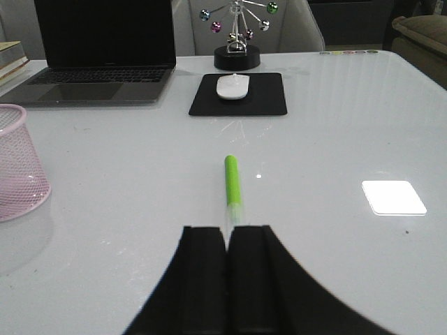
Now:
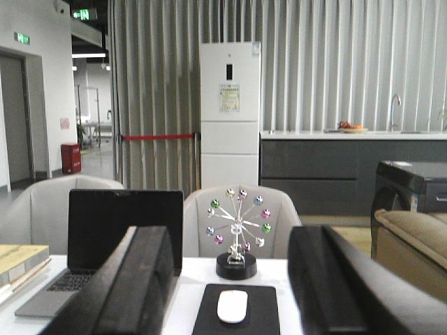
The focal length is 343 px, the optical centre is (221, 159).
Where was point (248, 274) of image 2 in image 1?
[250, 63]
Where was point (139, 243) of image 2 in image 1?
on the gripper
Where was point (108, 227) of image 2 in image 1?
[84, 16]
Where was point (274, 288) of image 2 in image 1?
[279, 74]
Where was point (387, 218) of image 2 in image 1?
[406, 24]
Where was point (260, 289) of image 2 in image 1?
[263, 75]
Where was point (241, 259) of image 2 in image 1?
[242, 49]
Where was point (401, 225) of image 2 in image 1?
[421, 29]
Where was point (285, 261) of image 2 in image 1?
[292, 54]
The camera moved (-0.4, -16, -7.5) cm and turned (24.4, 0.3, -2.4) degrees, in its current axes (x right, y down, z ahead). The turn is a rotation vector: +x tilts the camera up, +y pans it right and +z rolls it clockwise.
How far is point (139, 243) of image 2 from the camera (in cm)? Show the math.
Same point in image 1: it moves with the camera, so can't triangulate
Depth by eye ≈ 10.2 cm
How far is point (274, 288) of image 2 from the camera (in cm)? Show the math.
Same point in image 1: (279, 74)
Lens distortion: small
Corrected for the turn = (279, 74) rotated by (-24.4, -0.3, 2.4) degrees = (277, 225)
Disparity in y = 225 − 288 = -63 px
Pixels from centre = 225 − 159 = 66 px
Depth = (focal length × move down − pixels from centre × move ahead) ÷ disparity = (343 × (-16) − 66 × (-7.5)) ÷ (-63) = (-5488 − (-495)) ÷ (-63) = -4993 ÷ (-63) = 79.3 cm
